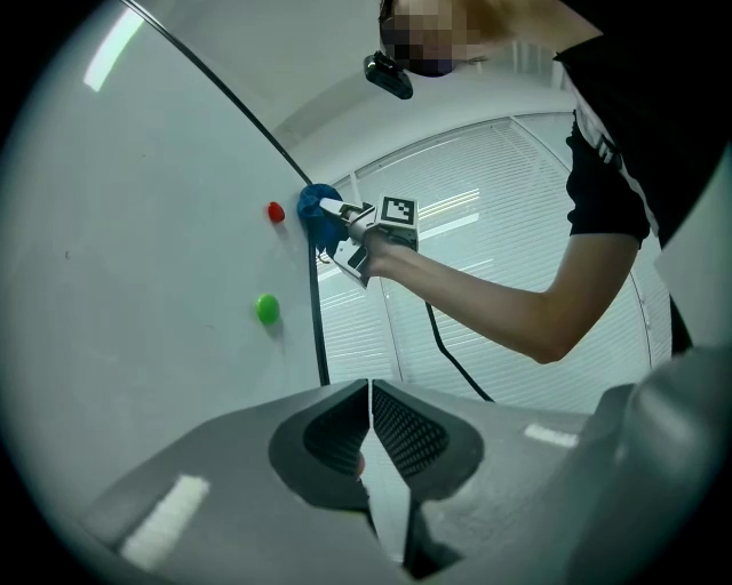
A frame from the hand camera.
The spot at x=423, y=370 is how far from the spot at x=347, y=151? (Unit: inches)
Approximately 58.5 inches
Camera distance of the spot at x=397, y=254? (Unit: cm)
Approximately 25.8 centimeters
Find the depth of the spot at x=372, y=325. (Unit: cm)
Approximately 71.7 centimeters
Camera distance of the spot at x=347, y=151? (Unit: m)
Approximately 1.086 meters
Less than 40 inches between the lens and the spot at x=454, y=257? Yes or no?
Yes
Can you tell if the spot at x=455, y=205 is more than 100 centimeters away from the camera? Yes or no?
No
